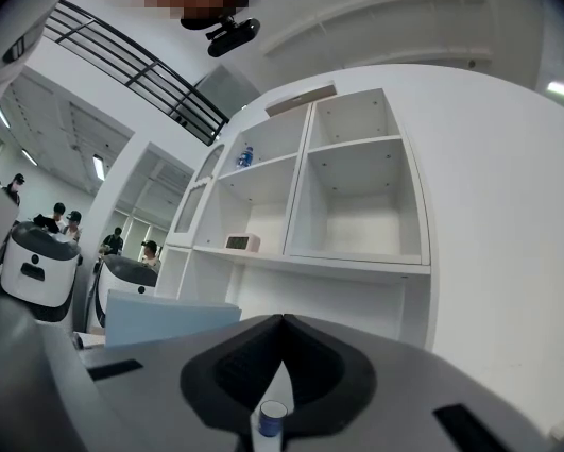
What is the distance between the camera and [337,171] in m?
0.477

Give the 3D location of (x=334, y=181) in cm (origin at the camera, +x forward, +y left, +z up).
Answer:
(52.4, -17.6, 15.3)

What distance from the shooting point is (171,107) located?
184.7 centimetres

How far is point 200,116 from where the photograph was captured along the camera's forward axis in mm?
2224

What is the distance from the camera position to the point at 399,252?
415 mm

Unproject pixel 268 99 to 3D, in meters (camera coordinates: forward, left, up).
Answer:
(1.773, 0.180, 1.613)

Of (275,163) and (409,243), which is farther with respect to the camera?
(275,163)

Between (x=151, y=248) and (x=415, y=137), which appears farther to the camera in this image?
(x=151, y=248)

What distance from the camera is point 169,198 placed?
3178 millimetres

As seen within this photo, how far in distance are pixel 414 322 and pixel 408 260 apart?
0.156 metres

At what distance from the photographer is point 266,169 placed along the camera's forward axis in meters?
0.554

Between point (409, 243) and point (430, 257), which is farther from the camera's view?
point (409, 243)

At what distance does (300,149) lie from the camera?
464mm

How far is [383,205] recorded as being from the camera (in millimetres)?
496

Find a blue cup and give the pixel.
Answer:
[272, 417]

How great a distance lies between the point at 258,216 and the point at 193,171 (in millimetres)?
1840

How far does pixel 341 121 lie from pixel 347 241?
0.495 metres

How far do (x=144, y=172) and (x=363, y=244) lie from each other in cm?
336.9
